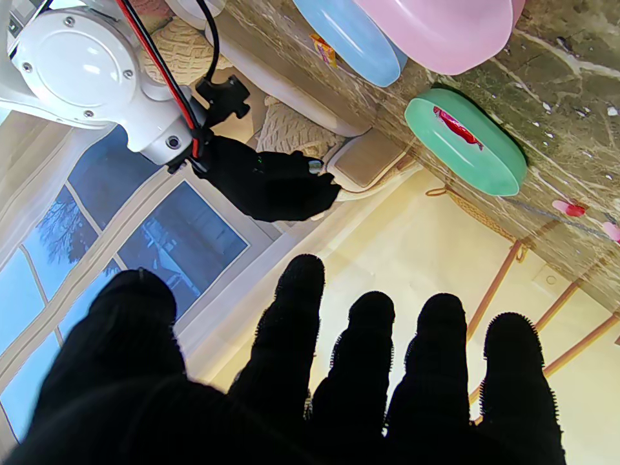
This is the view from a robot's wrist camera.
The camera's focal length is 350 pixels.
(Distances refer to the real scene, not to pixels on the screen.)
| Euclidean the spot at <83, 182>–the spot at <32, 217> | 16.1 centimeters |
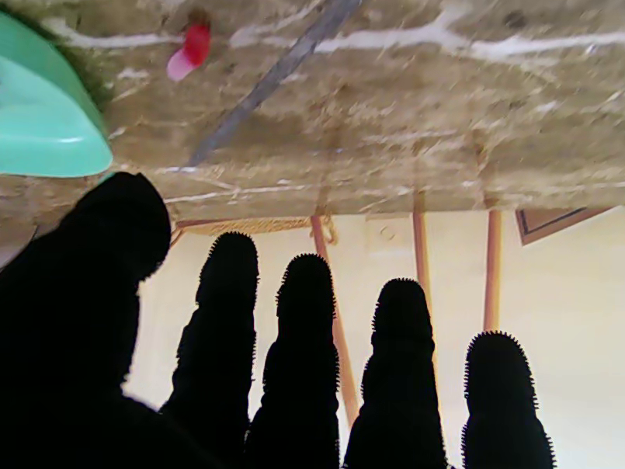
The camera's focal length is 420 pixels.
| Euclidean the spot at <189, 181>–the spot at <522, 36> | 23.3 centimeters |
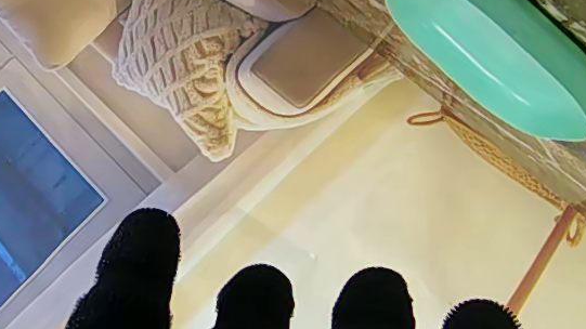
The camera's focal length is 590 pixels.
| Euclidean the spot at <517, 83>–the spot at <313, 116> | 28.6 centimeters |
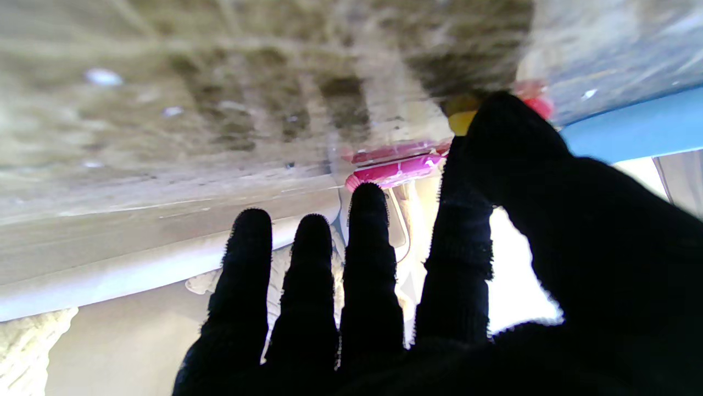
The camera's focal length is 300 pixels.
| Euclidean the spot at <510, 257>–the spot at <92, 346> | 61.1 centimeters |
